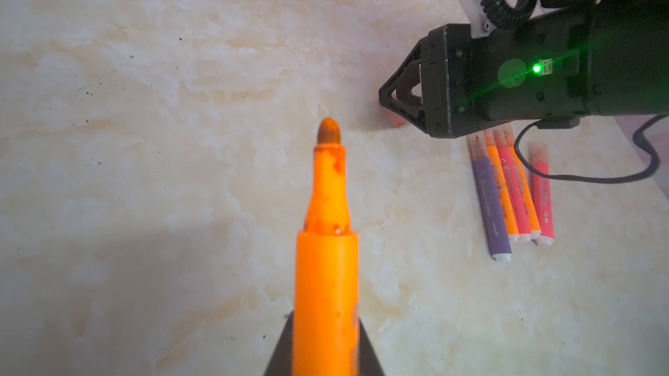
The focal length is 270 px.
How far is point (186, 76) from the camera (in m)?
0.210
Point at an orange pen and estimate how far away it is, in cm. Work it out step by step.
Location: (325, 359)
Endpoints: (296, 265), (357, 267)
Span in the image = sqrt((357 - 296)**2 + (267 - 265)**2) = 61 px
True span ~ 1.5 cm
Depth = focal length * true span / span in the image = 270 * 1.5 / 61 = 6.6 cm
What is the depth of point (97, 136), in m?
0.171
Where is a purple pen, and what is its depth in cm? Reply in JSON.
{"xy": [499, 246], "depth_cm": 25.3}
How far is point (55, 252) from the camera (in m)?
0.143
